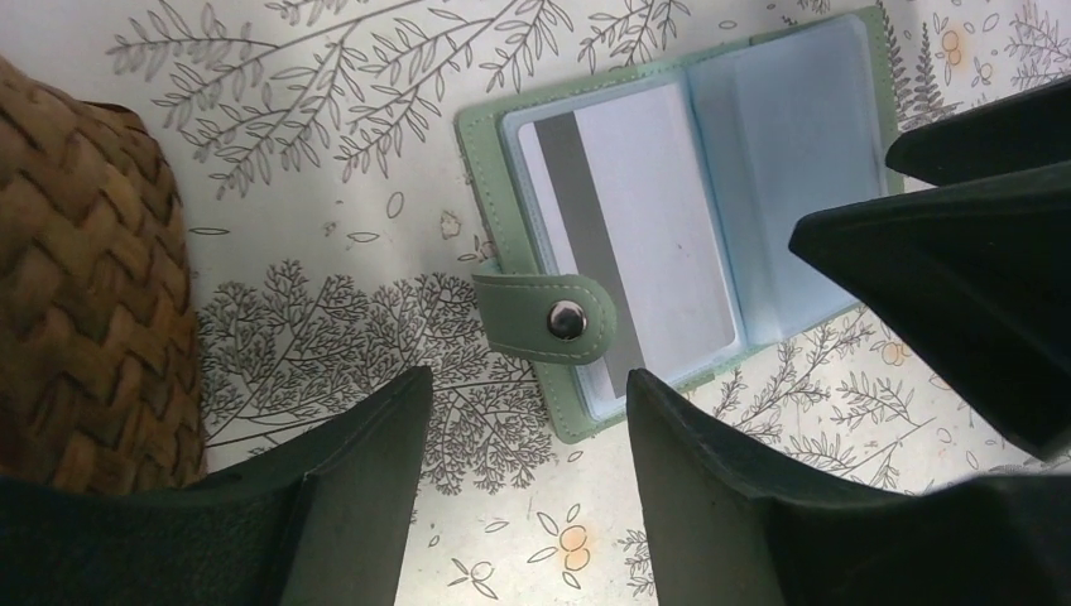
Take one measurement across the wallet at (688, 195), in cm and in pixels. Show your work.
Actual size ≈ 10.2 cm
Endpoints: (656, 62), (729, 364)
Apparent size = sqrt((729 - 656)^2 + (364 - 62)^2) = 311 px
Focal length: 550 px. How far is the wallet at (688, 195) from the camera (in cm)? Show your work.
Depth = focal length * actual size / apparent size = 550 * 10.2 / 311 = 18.0 cm
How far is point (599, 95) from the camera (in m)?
0.164
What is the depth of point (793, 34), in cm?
17.9
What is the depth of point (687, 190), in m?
0.176
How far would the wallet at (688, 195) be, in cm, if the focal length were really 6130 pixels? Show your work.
Depth = focal length * actual size / apparent size = 6130 * 10.2 / 311 = 201.0 cm
